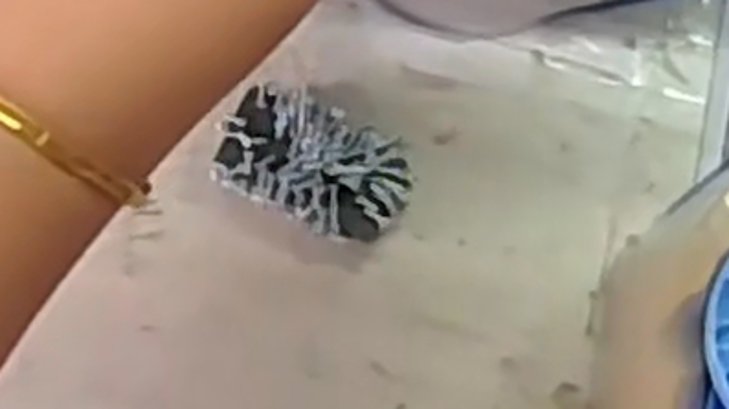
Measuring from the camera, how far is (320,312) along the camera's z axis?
368 millimetres

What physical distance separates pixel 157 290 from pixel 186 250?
1.4cm

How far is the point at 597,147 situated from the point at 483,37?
0.046 metres

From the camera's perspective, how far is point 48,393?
36.8cm

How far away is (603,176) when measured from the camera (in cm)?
37.2

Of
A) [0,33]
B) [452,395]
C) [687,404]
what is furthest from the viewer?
[452,395]

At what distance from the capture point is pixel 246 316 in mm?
369

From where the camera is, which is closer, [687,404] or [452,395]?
[687,404]

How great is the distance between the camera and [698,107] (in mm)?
374

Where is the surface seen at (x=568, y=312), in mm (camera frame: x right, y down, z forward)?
(58, 31, 367)

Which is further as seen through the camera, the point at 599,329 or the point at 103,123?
the point at 599,329

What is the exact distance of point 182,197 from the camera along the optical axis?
377 mm

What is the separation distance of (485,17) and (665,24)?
0.053 meters

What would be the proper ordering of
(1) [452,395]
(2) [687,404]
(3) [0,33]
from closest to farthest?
1. (3) [0,33]
2. (2) [687,404]
3. (1) [452,395]

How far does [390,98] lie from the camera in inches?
14.86

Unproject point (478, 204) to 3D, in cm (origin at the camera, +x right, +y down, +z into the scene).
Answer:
(3.3, 0.0, 37.3)

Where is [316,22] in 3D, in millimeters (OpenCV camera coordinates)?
(-14, -53, 382)

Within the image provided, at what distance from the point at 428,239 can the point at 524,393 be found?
0.052m

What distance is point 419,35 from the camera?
380 millimetres

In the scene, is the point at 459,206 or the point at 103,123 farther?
the point at 459,206

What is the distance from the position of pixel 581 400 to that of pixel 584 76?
9.4 centimetres

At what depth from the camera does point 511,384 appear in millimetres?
363

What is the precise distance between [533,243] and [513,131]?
0.033 meters
